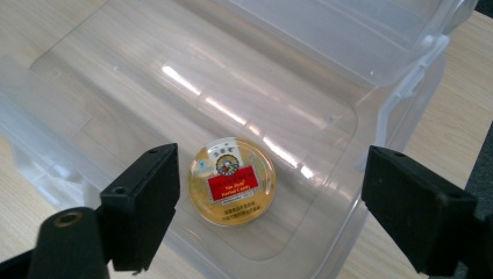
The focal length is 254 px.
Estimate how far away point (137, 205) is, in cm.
6.5
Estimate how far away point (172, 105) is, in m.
0.248
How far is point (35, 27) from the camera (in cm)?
27.7
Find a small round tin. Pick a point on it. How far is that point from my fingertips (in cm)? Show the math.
Where the fingertips would meet: pixel (265, 154), depth ~ 11.2 cm
Small round tin: pixel (230, 181), depth ~ 19.7 cm
Ahead = object depth - fingertip depth = 19.7 - 11.2 = 8.5 cm
Right of the fingertips ~ -2.1 cm
Down from the fingertips ~ 2.7 cm
Total distance = sqrt(ahead**2 + right**2 + down**2) = sqrt(8.5**2 + (-2.1)**2 + 2.7**2) = 9.2 cm
